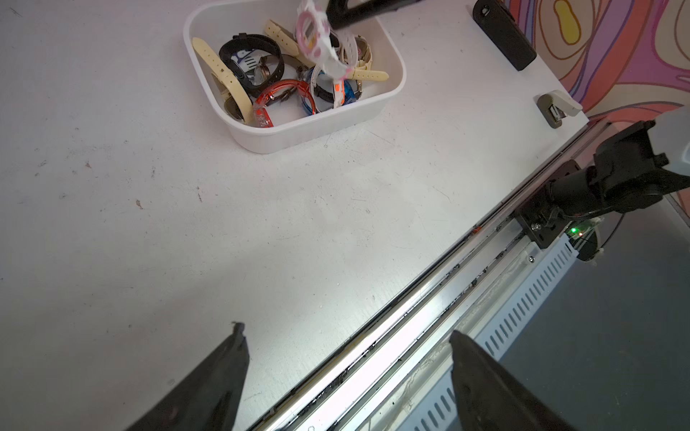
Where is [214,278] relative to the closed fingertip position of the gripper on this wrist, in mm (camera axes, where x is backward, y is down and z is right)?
(-155, 14, -136)

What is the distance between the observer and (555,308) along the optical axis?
0.350m

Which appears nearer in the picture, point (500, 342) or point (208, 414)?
point (208, 414)

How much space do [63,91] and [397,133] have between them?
0.399 meters

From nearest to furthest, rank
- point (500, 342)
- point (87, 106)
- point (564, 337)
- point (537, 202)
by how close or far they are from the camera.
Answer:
point (87, 106), point (500, 342), point (564, 337), point (537, 202)

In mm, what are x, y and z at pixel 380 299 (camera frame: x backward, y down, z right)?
(-291, 99, 42)

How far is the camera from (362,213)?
31.5 cm

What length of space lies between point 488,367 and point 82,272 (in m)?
0.324

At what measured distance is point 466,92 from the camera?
0.434 meters

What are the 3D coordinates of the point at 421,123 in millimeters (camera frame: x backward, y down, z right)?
(-385, -132, 121)

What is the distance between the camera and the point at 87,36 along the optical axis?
283mm

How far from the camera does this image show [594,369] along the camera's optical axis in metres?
0.337

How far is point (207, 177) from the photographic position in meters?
0.275

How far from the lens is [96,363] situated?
0.684 feet

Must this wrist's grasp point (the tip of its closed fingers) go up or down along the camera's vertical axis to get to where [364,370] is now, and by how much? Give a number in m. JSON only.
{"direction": "down", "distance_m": 0.112}

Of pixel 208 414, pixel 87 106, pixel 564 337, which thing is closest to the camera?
pixel 208 414

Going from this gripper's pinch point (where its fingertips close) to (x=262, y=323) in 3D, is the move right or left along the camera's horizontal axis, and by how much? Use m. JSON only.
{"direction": "left", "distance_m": 0.086}

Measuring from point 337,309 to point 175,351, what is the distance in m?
0.160

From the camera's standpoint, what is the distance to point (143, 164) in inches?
10.28

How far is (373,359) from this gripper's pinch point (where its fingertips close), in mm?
205

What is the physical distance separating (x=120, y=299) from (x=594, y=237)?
2.190 feet

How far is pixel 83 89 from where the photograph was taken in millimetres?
266

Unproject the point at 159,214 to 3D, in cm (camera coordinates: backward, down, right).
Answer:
(-25.2, 0.3, -19.5)

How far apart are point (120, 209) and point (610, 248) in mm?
713

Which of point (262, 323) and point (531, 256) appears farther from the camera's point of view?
point (531, 256)

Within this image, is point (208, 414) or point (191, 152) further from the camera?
point (191, 152)

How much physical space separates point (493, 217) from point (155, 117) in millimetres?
474
